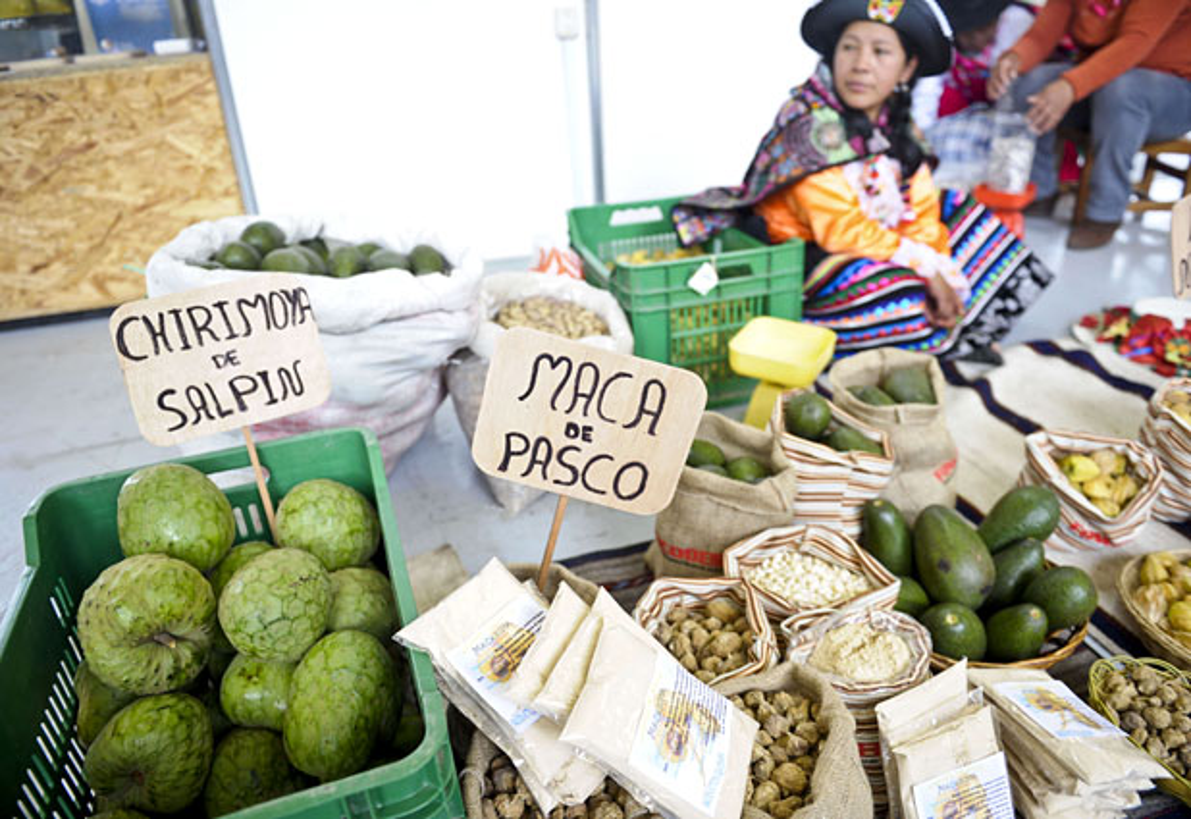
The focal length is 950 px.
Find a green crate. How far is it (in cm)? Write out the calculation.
Position in the image: (675, 301)
Opposite edges: (567, 222), (796, 318)
Size in the image = √((796 − 567)² + (318 − 222)²) = 248 px
Physical size ≈ 45.8 cm
Distance from the camera = focal length × physical size ÷ size in the image = 950 × 45.8 ÷ 248 = 175.4 cm
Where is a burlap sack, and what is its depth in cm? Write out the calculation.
Position in the image: (904, 428)
Opposite edges: (866, 351), (947, 505)
Size in the image = √((947 − 866)² + (505 − 351)²) = 174 px
Physical size ≈ 25.0 cm
Distance from the camera = focal length × physical size ÷ size in the image = 950 × 25.0 ÷ 174 = 136.5 cm
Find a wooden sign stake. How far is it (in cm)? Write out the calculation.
Position in the image: (261, 484)
Opposite edges: (245, 426), (276, 542)
Size in the image = √((276 − 245)² + (542 − 426)²) = 120 px
Physical size ≈ 12.5 cm
Distance from the camera = focal length × physical size ÷ size in the image = 950 × 12.5 ÷ 120 = 99.0 cm
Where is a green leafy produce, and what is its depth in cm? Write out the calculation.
Position in the image: (147, 625)
Opposite edges: (106, 685), (187, 563)
Size in the image = √((187 − 106)² + (685 − 563)²) = 146 px
Physical size ≈ 12.8 cm
Distance from the camera = focal length × physical size ÷ size in the image = 950 × 12.8 ÷ 146 = 83.3 cm
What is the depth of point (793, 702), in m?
0.95
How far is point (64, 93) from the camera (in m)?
2.21
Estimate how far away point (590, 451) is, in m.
0.94
